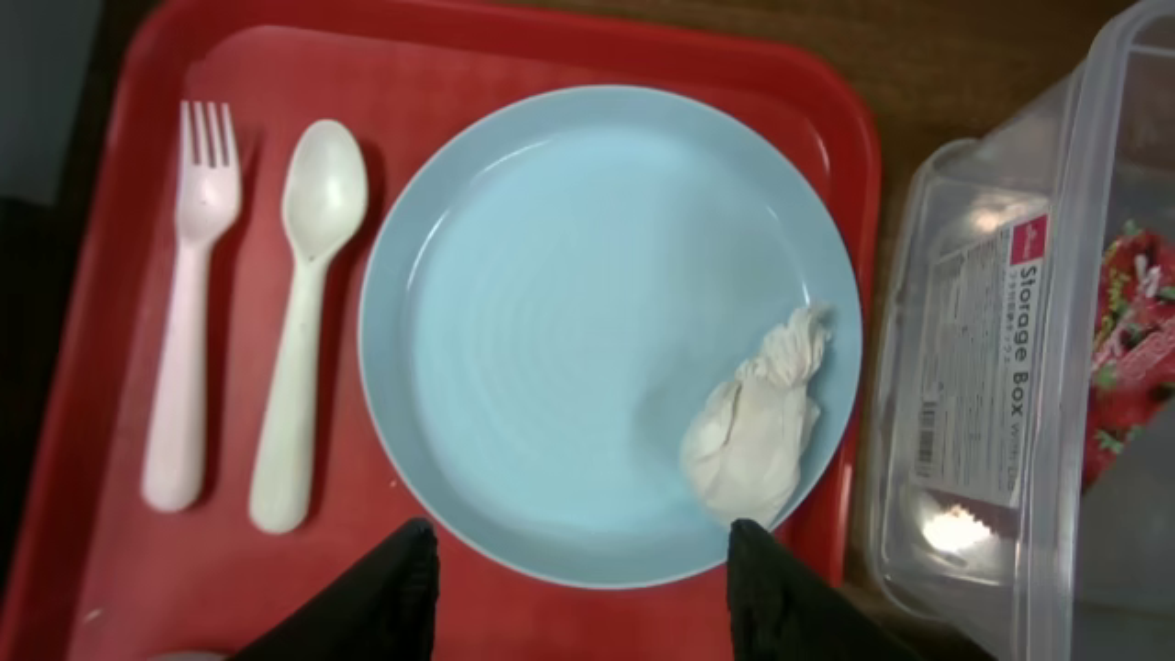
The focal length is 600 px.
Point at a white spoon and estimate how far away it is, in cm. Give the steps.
Position in the image: (324, 201)
Opposite edges: (288, 529), (333, 122)
Apparent size = √((333 - 288)² + (529 - 122)²) = 409 px
Physical size ≈ 16.1 cm
Depth = focal length × physical size / apparent size = 600 × 16.1 / 409 = 23.6 cm
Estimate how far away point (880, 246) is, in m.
0.244
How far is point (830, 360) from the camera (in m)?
0.224
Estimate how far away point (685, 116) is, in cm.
23.1
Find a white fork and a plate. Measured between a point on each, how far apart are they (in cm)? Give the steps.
White fork: at (210, 166), depth ≈ 24.1 cm
Plate: at (610, 237), depth ≈ 24.0 cm
Difference in the image plane ≈ 16.6 cm
Depth difference = 24.1 - 24.0 = 0.1 cm
Distance = √(difference in the image plane² + depth difference²) = √(16.6² + 0.1²) = 16.6 cm
